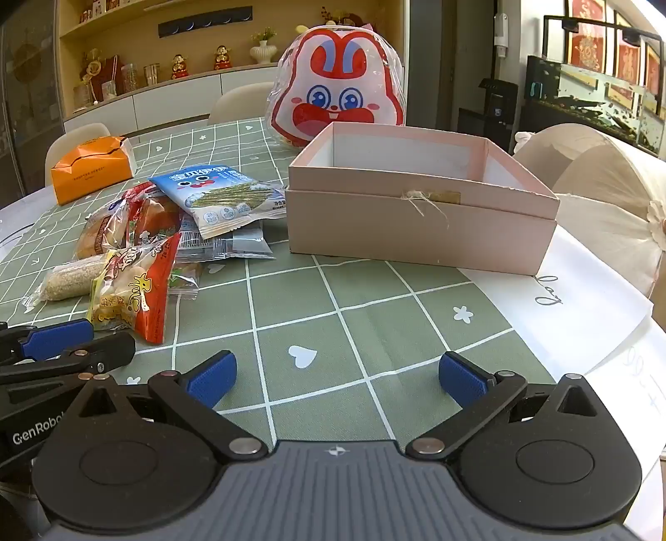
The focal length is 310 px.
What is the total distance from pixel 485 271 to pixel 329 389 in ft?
0.485

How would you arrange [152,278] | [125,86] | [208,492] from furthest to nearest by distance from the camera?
[125,86] > [152,278] > [208,492]

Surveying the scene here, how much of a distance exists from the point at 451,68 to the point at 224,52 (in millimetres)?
2322

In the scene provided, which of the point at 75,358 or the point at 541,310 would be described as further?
the point at 541,310

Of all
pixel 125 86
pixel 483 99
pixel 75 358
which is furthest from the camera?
pixel 483 99

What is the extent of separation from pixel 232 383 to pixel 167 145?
61.1 cm

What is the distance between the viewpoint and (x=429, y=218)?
0.653ft

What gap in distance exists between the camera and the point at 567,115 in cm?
129.8

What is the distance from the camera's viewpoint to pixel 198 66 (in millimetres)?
1161

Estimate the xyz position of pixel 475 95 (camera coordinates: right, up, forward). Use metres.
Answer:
(1.322, 1.754, 2.341)

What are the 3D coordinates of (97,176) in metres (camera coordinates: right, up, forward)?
(-0.397, 0.174, 0.381)

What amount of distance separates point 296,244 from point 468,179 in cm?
25.7

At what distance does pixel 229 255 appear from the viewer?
213mm

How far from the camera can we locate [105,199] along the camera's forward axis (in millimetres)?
362

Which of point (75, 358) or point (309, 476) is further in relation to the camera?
point (75, 358)

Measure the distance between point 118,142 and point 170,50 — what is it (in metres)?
1.230

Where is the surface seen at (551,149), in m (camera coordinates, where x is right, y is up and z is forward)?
(0.490, 0.300, 0.536)

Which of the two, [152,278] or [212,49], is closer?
[152,278]

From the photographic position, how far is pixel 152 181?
26.3cm

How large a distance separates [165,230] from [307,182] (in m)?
0.148

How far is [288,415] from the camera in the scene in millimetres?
132

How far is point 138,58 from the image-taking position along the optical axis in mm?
1019

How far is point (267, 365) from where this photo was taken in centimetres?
15.3
